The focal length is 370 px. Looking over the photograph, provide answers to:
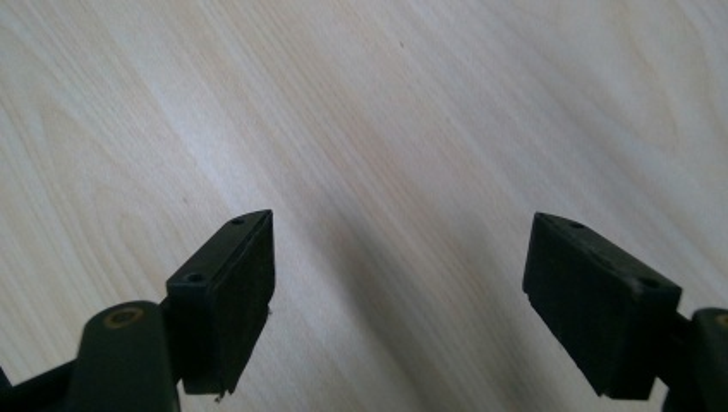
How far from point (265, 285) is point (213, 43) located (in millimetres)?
93

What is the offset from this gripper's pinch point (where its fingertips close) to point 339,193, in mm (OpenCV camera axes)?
(-17, -13, 14)

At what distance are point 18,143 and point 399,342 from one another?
0.158 meters

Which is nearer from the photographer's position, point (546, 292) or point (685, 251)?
point (546, 292)

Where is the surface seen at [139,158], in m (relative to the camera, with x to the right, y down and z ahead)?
(-0.080, -0.017, 0.134)

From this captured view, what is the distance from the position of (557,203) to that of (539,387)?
60mm

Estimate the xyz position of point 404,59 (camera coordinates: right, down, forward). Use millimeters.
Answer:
(14, -50, 125)

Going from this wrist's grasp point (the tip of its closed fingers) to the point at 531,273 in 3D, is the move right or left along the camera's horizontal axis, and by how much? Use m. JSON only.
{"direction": "right", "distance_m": 0.034}

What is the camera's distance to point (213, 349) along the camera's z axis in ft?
0.219

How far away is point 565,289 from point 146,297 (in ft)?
0.437

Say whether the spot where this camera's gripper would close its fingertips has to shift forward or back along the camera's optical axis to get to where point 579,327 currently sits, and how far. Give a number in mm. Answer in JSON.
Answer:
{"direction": "back", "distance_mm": 35}

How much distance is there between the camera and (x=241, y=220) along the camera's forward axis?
0.294ft

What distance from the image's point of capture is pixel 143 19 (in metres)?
0.134

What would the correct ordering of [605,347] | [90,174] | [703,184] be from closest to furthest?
[605,347] → [703,184] → [90,174]

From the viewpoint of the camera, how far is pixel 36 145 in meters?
0.138

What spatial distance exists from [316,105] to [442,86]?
1.68 inches

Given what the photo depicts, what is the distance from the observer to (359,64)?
0.415 feet

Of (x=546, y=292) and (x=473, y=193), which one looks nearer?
(x=546, y=292)

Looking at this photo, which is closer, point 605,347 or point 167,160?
point 605,347

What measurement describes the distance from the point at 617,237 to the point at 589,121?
38 mm

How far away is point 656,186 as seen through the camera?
11.7 centimetres

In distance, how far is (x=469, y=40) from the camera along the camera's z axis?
0.404 ft

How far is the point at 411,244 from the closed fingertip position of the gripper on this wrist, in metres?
0.015

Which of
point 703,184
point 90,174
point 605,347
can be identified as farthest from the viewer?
point 90,174

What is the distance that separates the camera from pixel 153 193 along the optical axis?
0.437 feet

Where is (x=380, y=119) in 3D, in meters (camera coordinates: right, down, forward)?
(0.006, -0.030, 0.126)

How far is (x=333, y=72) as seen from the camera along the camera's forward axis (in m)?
0.127
